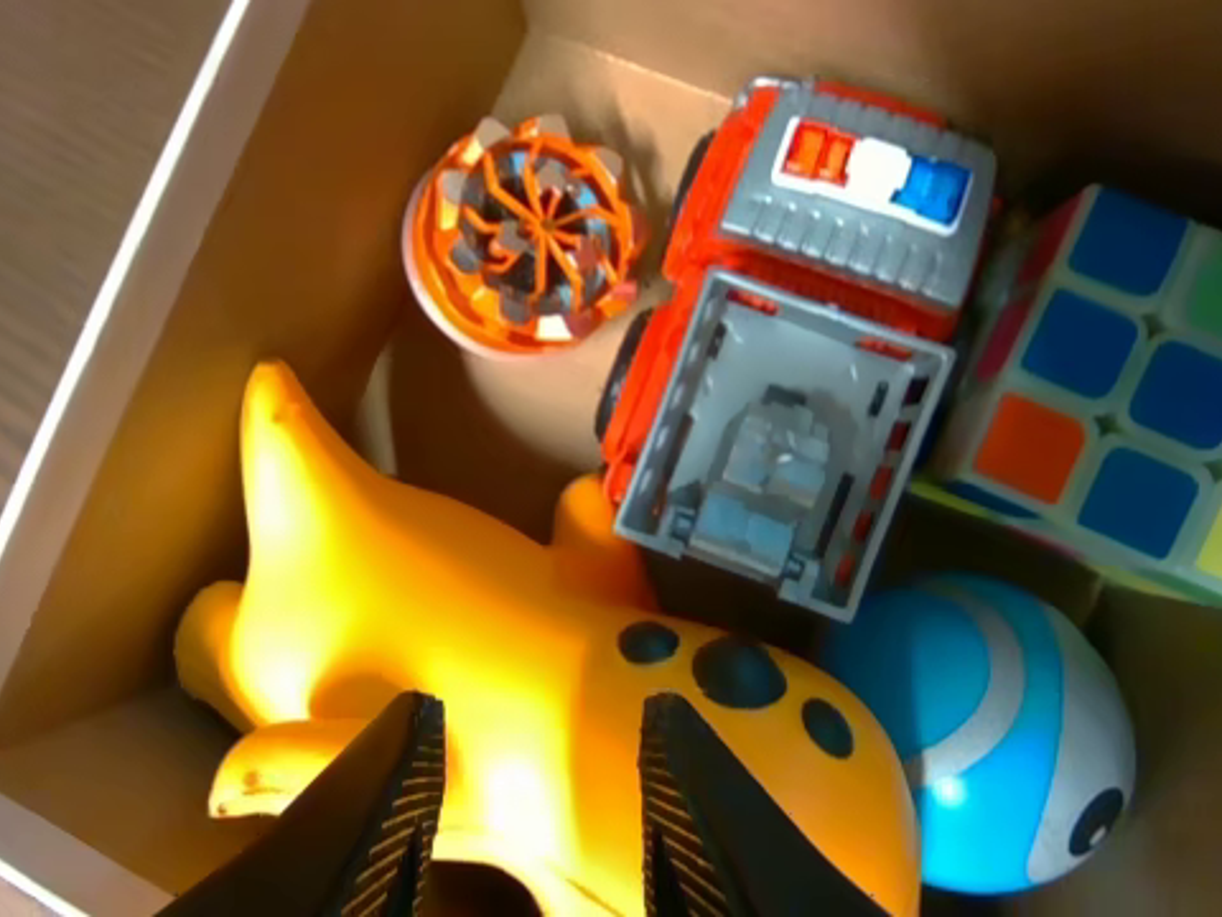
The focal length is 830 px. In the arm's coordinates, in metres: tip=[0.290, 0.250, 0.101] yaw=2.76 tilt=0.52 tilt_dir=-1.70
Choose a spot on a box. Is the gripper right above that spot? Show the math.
Box: pixel (148, 459)
Spot straight below the gripper: (566, 699)
Gap right in the image ≈ -0.070 m
Gap up in the image ≈ 0.037 m
Image right, in the arm's axes = (cos(yaw), sin(yaw)) = (cos(2.76), sin(2.76)) = (-0.928, 0.372)
Image up, in the arm's axes = (-sin(yaw), cos(yaw)) = (-0.372, -0.928)
Move = gap right * image right + gap up * image up = -0.070 * (-0.928, 0.372) + 0.037 * (-0.372, -0.928) = (0.051, -0.060) m
Goal = tip + move = (0.290, 0.250) + (0.051, -0.060) = (0.341, 0.190) m
Length of the move = sqrt(0.051^2 + (-0.060)^2) = 0.079 m
Lined up (within 0.02 m)? 0.079 >= 0.02, so no
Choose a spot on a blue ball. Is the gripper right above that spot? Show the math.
Blue ball: pixel (1004, 727)
Spot straight below the gripper: (566, 699)
Gap right in the image ≈ 0.072 m
Gap up in the image ≈ -0.007 m
Image right, in the arm's axes = (cos(yaw), sin(yaw)) = (cos(2.76), sin(2.76)) = (-0.928, 0.372)
Image up, in the arm's axes = (-sin(yaw), cos(yaw)) = (-0.372, -0.928)
Move = gap right * image right + gap up * image up = 0.072 * (-0.928, 0.372) + (-0.007) * (-0.372, -0.928) = (-0.064, 0.033) m
Goal = tip + move = (0.290, 0.250) + (-0.064, 0.033) = (0.226, 0.283) m
Length of the move = sqrt((-0.064)^2 + 0.033^2) = 0.072 m
Lined up (within 0.02 m)? 0.072 >= 0.02, so no
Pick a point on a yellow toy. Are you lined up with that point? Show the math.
Yellow toy: pixel (469, 612)
Spot straight below the gripper: (566, 699)
Gap right in the image ≈ -0.017 m
Gap up in the image ≈ 0.011 m
Image right, in the arm's axes = (cos(yaw), sin(yaw)) = (cos(2.76), sin(2.76)) = (-0.928, 0.372)
Image up, in the arm's axes = (-sin(yaw), cos(yaw)) = (-0.372, -0.928)
Move = gap right * image right + gap up * image up = -0.017 * (-0.928, 0.372) + 0.011 * (-0.372, -0.928) = (0.012, -0.017) m
Goal = tip + move = (0.290, 0.250) + (0.012, -0.017) = (0.302, 0.233) m
Length of the move = sqrt(0.012^2 + (-0.017)^2) = 0.021 m
Lined up (within 0.02 m)? 0.021 >= 0.02, so no
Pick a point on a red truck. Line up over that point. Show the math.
Red truck: pixel (800, 383)
Spot straight below the gripper: (566, 699)
Gap right in the image ≈ 0.036 m
Gap up in the image ≈ 0.049 m
Image right, in the arm's axes = (cos(yaw), sin(yaw)) = (cos(2.76), sin(2.76)) = (-0.928, 0.372)
Image up, in the arm's axes = (-sin(yaw), cos(yaw)) = (-0.372, -0.928)
Move = gap right * image right + gap up * image up = 0.036 * (-0.928, 0.372) + 0.049 * (-0.372, -0.928) = (-0.052, -0.032) m
Goal = tip + move = (0.290, 0.250) + (-0.052, -0.032) = (0.238, 0.218) m
Length of the move = sqrt((-0.052)^2 + (-0.032)^2) = 0.061 m
Lined up before the move (within 0.02 m)? 0.061 >= 0.02, so no
